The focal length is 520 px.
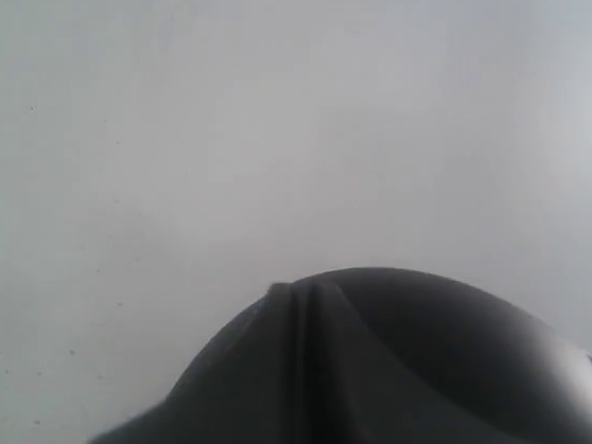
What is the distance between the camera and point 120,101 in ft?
1.439

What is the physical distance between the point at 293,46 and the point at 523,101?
239mm

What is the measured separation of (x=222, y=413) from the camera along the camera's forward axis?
64 millimetres

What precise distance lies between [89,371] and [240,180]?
0.669 feet

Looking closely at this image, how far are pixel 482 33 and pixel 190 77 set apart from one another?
0.284 m

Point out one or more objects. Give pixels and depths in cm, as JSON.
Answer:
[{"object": "pale wall", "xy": [290, 109], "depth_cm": 46.9}, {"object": "black ridged shell", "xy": [394, 384], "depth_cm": 7.4}]

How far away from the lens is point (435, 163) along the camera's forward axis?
50.3 cm

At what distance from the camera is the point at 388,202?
496mm

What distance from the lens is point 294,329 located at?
0.096 meters

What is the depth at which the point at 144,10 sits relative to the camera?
436 millimetres

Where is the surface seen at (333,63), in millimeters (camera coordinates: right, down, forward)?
(35, -146, 474)

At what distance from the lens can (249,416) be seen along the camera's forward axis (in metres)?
0.063

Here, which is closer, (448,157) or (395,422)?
(395,422)

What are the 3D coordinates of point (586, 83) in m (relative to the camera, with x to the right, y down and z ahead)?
(0.298, -0.143, 0.531)

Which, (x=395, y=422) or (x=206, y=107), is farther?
(x=206, y=107)

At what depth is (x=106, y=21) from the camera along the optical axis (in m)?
0.431

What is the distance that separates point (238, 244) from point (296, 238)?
54mm

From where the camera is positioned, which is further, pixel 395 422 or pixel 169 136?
pixel 169 136
